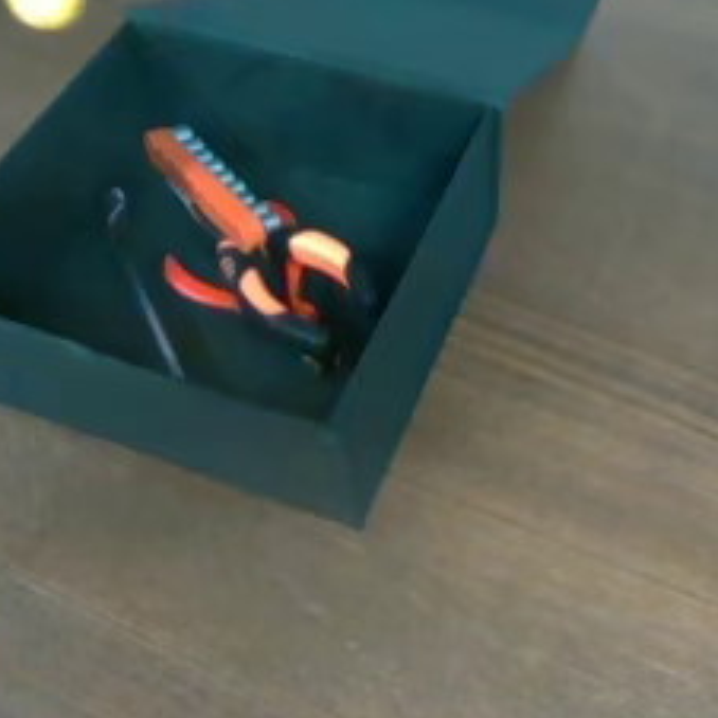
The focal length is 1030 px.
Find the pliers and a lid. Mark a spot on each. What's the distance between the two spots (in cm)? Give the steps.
Pliers: at (293, 287), depth ≈ 47.8 cm
Lid: at (436, 4), depth ≈ 65.4 cm
Offset in the image plane ≈ 17.9 cm
Depth offset = 65.4 − 47.8 = 17.6 cm
Distance = √(offset in the image plane² + depth offset²) = √(17.9² + 17.6²) = 25.1 cm
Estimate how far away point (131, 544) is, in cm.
42.1
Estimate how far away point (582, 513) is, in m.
0.430
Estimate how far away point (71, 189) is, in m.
0.506
